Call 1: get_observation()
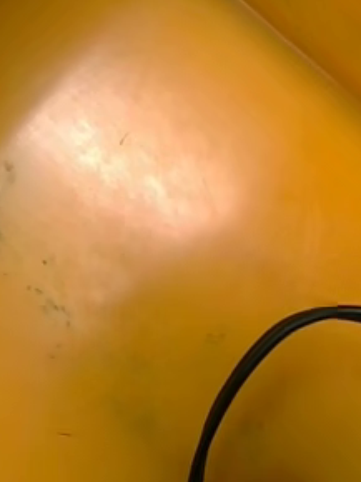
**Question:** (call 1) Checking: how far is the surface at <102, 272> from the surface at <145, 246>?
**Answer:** 0.9 centimetres

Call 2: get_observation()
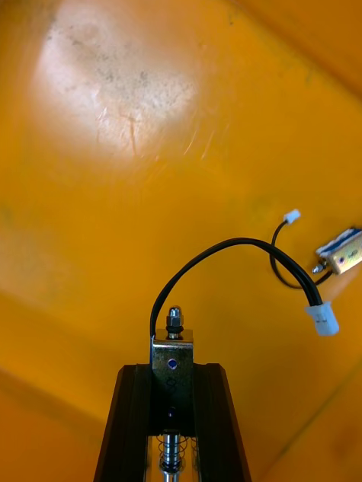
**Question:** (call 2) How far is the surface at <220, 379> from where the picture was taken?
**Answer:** 9.5 centimetres

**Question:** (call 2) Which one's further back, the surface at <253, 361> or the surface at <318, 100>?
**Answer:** the surface at <253, 361>

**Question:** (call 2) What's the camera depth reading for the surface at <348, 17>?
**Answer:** 15.6 centimetres

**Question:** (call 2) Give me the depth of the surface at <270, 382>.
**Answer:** 21.0 centimetres

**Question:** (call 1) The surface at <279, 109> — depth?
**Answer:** 12.0 centimetres

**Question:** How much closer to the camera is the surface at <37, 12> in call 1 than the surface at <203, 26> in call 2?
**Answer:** 3.8 centimetres

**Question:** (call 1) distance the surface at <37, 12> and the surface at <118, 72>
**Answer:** 1.8 centimetres

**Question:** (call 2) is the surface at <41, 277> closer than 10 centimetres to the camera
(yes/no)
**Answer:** no

